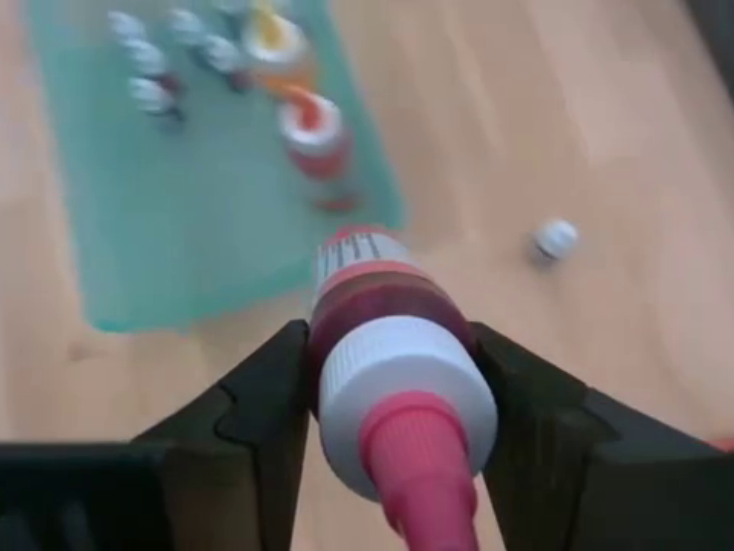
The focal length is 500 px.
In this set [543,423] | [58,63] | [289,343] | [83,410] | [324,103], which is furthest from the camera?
[58,63]

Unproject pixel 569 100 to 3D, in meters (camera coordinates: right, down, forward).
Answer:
(0.146, -0.127, 0.367)

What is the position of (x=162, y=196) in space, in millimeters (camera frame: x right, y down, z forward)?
(-147, -57, 347)

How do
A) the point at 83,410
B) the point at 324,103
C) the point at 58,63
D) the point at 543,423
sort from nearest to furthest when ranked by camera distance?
the point at 543,423, the point at 324,103, the point at 83,410, the point at 58,63

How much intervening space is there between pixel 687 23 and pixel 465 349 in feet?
1.362

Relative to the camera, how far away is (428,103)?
14.41 inches

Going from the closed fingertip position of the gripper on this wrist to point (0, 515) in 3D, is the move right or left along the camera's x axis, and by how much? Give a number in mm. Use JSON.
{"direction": "left", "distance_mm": 30}

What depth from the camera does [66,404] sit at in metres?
0.315

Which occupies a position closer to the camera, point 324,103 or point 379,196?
point 324,103

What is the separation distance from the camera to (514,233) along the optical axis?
0.344 metres

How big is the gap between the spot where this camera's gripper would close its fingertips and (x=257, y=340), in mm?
231

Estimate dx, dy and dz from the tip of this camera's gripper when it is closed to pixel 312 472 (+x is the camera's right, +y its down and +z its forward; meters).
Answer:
(-0.037, 0.105, 0.198)

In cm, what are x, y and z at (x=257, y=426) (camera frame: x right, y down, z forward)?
(-1.4, 2.0, 6.5)

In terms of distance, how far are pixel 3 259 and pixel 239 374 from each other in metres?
0.354

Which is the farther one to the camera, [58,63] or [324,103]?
[58,63]

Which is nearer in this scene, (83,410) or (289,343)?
(289,343)

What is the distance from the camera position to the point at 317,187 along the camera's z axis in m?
0.348

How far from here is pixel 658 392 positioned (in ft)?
1.051

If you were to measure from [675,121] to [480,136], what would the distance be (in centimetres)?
13.7

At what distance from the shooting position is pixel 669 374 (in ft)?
1.059

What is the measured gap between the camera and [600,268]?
33.8 centimetres

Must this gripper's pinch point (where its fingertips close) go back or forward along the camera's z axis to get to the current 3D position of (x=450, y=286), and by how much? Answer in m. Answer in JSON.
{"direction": "forward", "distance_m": 0.225}

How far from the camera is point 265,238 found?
341 mm

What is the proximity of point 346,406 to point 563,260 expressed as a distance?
0.966ft

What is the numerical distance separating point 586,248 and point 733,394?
0.123m

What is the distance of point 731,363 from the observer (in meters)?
0.324

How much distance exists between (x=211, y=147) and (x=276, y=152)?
4.8cm
